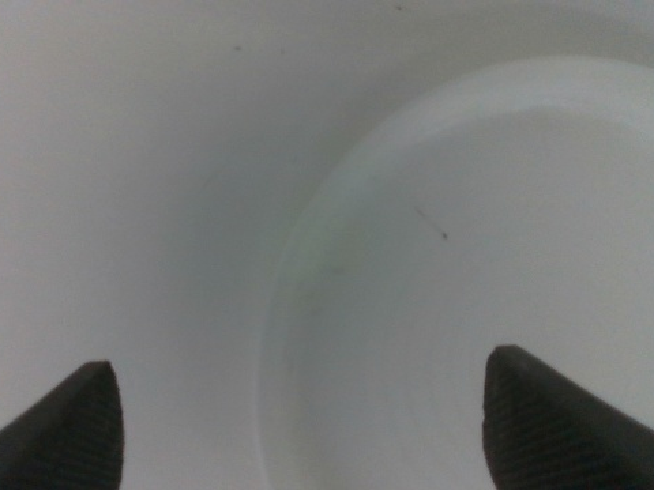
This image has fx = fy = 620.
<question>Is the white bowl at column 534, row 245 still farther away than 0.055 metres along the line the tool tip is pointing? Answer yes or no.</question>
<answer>yes</answer>
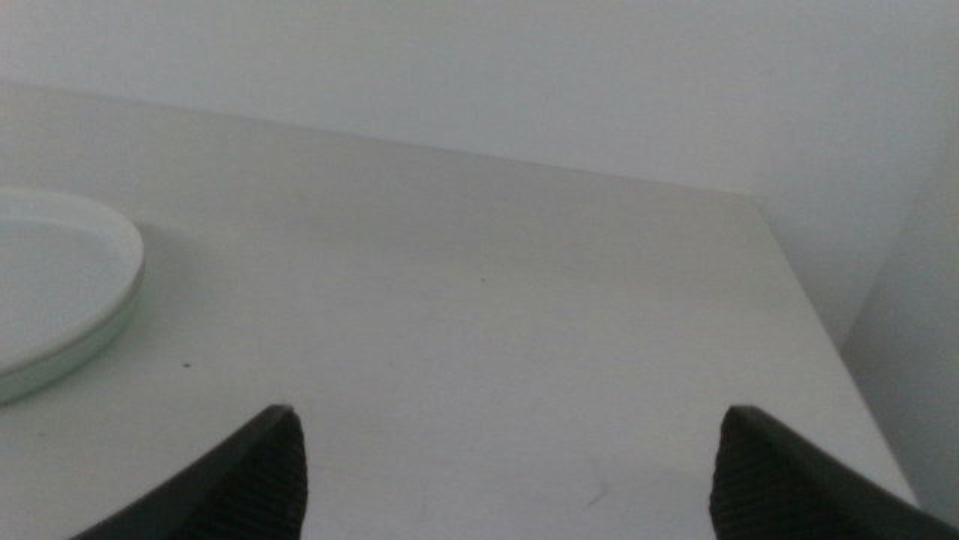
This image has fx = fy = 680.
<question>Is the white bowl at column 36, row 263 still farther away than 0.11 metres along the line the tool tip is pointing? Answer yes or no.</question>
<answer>yes</answer>
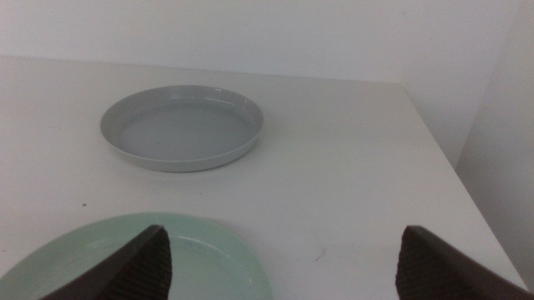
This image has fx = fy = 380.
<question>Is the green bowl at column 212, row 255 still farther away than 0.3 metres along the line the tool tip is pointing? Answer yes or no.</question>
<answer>no</answer>
